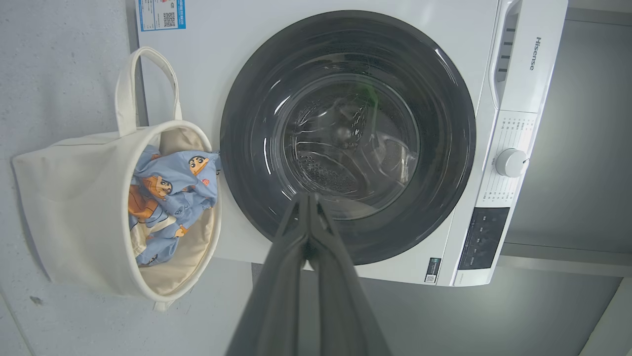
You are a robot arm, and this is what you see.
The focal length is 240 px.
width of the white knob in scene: 6 centimetres
